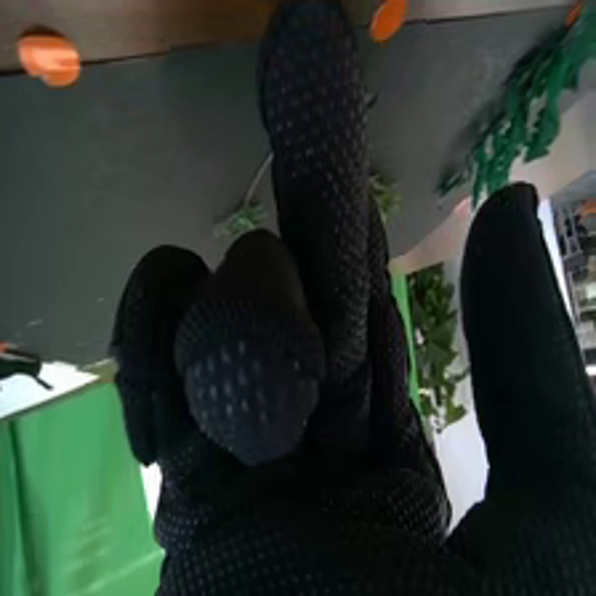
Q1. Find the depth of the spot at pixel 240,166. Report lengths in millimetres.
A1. 154

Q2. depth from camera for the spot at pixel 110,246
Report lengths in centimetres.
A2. 16.7

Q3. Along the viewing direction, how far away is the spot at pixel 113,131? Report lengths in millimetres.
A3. 113

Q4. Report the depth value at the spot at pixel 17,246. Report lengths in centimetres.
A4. 13.9

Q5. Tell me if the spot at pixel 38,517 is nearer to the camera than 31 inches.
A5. no

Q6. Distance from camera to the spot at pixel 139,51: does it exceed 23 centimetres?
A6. no

